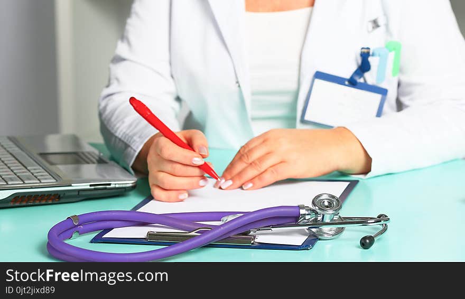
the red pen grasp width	9 mm.
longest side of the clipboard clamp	105 mm.
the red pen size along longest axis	135 mm.
